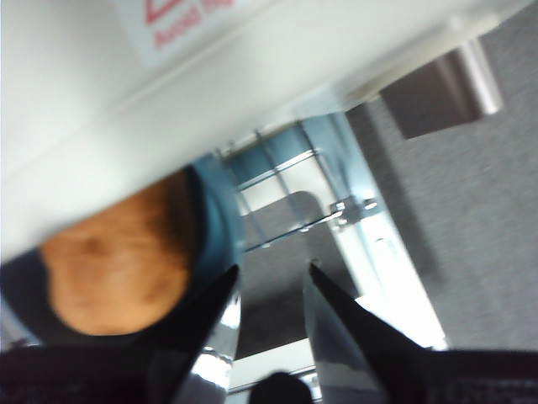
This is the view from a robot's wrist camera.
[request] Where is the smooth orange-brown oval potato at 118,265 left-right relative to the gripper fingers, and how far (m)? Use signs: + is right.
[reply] -0.059
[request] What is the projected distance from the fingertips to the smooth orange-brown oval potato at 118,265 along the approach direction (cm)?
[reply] 1.0
